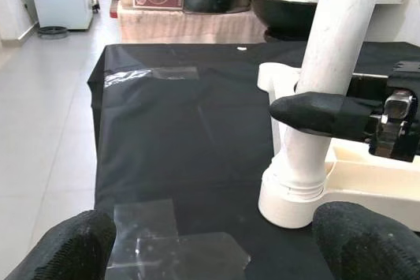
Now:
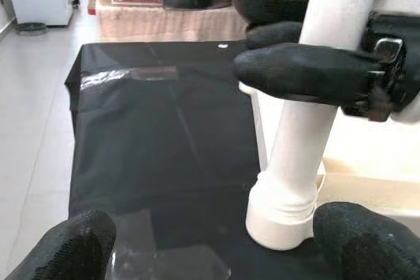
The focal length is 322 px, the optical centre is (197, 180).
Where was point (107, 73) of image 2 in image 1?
[130, 72]
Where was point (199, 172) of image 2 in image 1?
[219, 165]
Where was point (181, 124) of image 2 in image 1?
[201, 120]
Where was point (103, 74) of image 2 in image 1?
[126, 73]
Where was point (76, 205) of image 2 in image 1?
[102, 193]
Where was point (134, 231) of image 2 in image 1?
[157, 217]
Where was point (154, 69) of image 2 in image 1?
[175, 68]
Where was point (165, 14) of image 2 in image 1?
[184, 18]
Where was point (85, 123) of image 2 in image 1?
[109, 118]
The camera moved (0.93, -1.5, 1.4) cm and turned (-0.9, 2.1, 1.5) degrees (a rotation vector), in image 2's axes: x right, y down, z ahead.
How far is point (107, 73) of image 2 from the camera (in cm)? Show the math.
Same point in image 1: (130, 72)
Lens distortion: small
Without the rotation = (130, 72) rotated by (0.9, -2.1, -1.5) degrees = (114, 67)
Shift in x = 114 - 107 = 7 px, too small to triangulate
Depth by eye ≈ 59.3 cm
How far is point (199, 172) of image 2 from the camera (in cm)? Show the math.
Same point in image 1: (219, 165)
Lens distortion: small
Without the rotation = (219, 165) rotated by (0.9, -2.1, -1.5) degrees = (207, 160)
Shift in y = 160 - 172 = -12 px
Pixels from centre = 160 - 180 = -20 px
Depth = (focal length × move down - pixels from centre × move ahead) / shift = (322 × (-1.5) - (-20) × 1.4) / (-12) = (-483 - (-28)) / (-12) = -455 / (-12) = 37.9 cm
